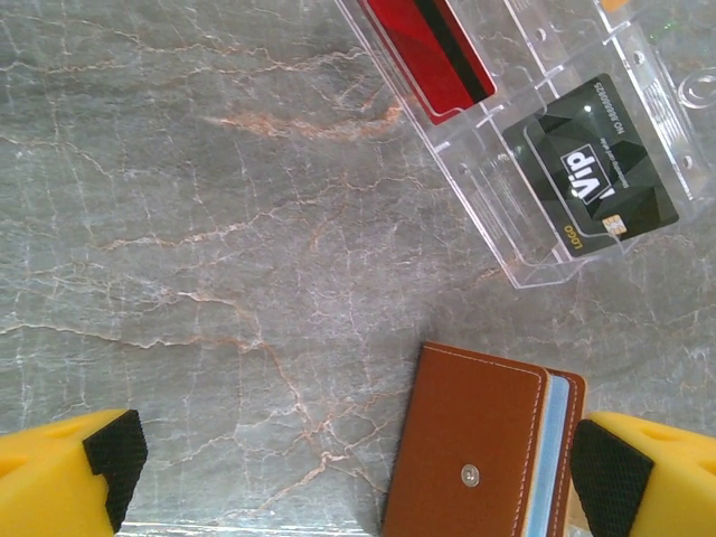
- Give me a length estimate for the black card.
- I'd say 8.3cm.
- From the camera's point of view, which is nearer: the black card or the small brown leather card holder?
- That would be the small brown leather card holder.
